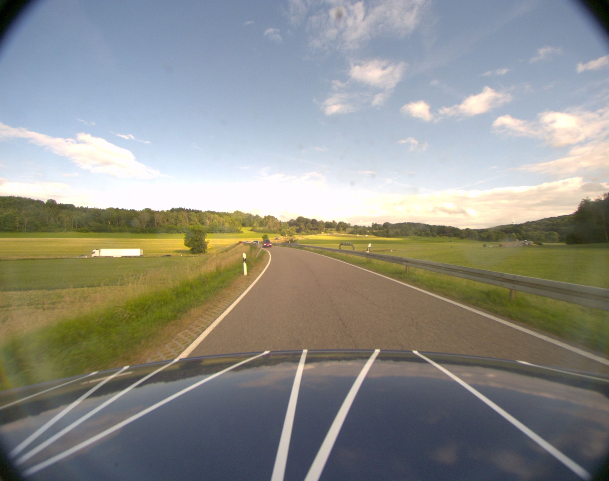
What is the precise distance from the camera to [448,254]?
7752 cm

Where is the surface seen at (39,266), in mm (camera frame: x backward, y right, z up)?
(-52549, -65361, -5707)

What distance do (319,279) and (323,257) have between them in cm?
1028

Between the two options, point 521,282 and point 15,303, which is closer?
point 15,303

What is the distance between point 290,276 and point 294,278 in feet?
2.70

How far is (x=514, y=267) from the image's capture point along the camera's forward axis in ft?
145

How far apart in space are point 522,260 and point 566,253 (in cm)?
3617

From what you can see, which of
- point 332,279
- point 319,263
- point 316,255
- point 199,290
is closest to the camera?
point 199,290

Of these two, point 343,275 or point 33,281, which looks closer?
point 343,275

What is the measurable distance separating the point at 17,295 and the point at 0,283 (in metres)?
10.4

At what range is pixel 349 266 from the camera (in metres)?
13.0

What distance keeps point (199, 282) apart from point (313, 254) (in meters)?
15.8

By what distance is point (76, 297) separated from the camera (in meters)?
22.5

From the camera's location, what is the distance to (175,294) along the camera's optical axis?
7017 millimetres

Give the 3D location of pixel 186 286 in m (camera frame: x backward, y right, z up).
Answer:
(-7.80, -4.34, -1.57)

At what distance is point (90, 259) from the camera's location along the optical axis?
72.5m

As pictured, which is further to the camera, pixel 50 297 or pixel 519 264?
pixel 519 264

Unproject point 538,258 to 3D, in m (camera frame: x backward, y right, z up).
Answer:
(-57.97, 63.21, -4.21)

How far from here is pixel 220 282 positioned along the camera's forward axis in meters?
9.16

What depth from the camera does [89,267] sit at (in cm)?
5112

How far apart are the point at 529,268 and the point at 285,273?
56.6 meters

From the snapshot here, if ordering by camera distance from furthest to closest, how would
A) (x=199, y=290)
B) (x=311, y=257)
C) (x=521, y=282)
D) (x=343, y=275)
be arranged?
(x=521, y=282) > (x=311, y=257) > (x=343, y=275) > (x=199, y=290)

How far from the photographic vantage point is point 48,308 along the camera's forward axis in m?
19.1
